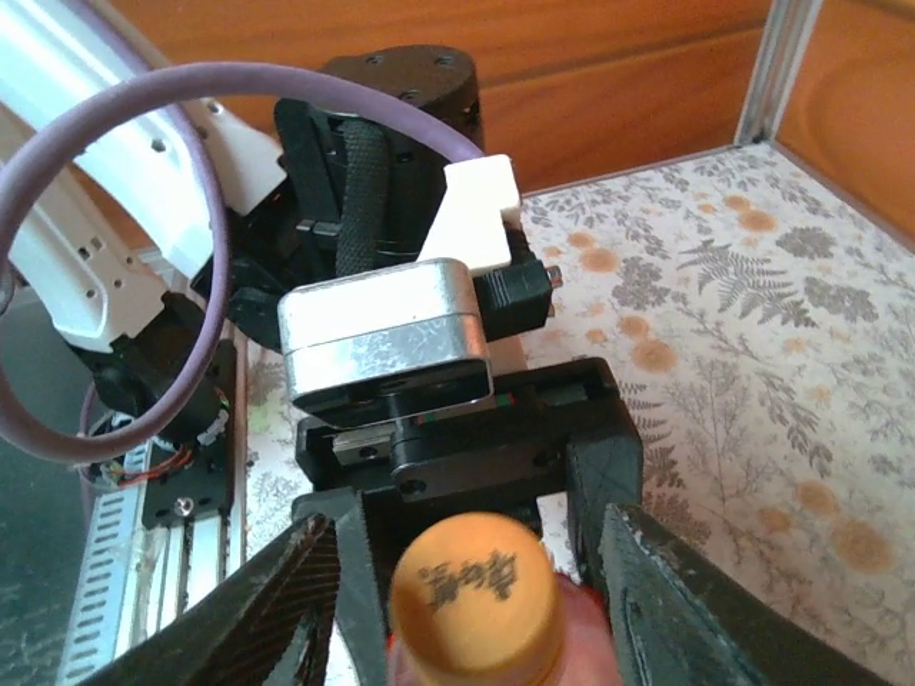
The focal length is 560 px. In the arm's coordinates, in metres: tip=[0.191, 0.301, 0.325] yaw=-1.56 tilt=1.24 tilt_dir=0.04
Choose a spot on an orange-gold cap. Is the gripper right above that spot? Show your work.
Orange-gold cap: at (475, 589)
Spot straight below the gripper: (471, 539)
Offset right in the image ~ 0.000 m
Offset up in the image ~ -0.008 m
Image right, in the arm's axes = (cos(yaw), sin(yaw)) = (cos(-1.56), sin(-1.56)) = (0.011, -1.000)
Image up, in the arm's axes = (-sin(yaw), cos(yaw)) = (1.000, 0.011)
Move = offset right * image right + offset up * image up = 0.000 * (0.011, -1.000) + (-0.008) * (1.000, 0.011) = (-0.008, 0.000) m
Goal = tip + move = (0.191, 0.301) + (-0.008, 0.000) = (0.183, 0.301) m
Distance to move = sqrt((-0.008)**2 + 0.000**2) = 0.008 m
Lined up (within 0.02 m)? 0.008 < 0.02, so yes
